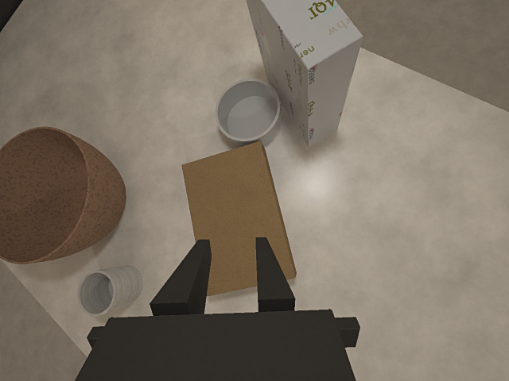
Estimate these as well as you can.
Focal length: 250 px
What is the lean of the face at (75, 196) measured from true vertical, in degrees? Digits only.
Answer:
90
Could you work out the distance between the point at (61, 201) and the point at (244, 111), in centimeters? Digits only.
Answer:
39.9
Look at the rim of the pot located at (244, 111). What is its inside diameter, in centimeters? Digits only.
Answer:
9.7
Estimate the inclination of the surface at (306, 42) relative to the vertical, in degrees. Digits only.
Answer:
90
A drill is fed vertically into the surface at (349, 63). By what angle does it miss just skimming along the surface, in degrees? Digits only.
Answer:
0
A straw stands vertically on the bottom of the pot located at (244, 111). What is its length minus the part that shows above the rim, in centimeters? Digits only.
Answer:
4.2
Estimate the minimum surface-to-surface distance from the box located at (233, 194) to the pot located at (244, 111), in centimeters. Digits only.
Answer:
0.4
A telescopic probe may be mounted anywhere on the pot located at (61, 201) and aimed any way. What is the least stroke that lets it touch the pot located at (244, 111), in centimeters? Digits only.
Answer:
19.2
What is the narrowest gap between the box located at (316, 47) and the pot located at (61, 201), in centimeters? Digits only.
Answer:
29.7
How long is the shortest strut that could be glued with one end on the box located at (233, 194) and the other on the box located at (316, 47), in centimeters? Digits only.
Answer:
6.3
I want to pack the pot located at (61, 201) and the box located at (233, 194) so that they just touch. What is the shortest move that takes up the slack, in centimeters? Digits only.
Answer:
11.6
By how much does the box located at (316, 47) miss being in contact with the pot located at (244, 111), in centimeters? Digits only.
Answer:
0.5
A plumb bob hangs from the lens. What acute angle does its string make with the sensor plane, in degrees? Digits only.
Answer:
75
